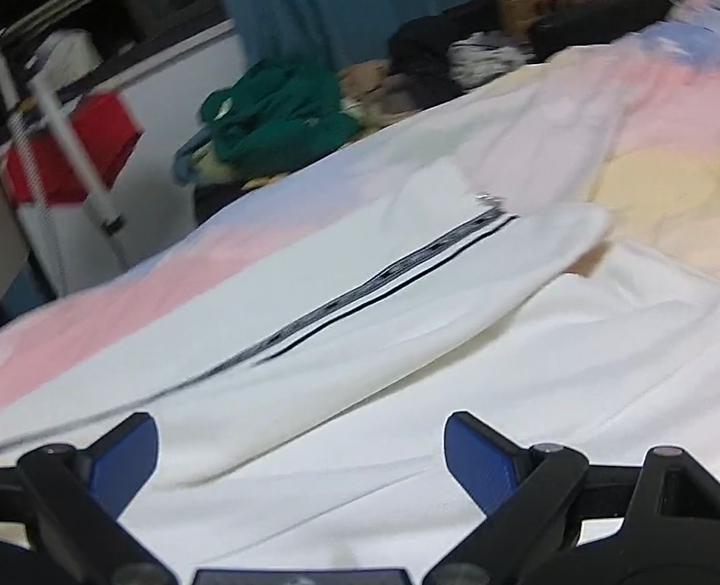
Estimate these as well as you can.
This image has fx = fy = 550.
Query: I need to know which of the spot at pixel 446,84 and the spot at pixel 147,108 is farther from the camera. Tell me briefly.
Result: Probably the spot at pixel 147,108.
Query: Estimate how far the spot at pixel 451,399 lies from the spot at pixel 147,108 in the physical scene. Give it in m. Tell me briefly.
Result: It's about 1.68 meters.
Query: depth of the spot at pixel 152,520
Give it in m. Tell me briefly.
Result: 0.33 meters or so.
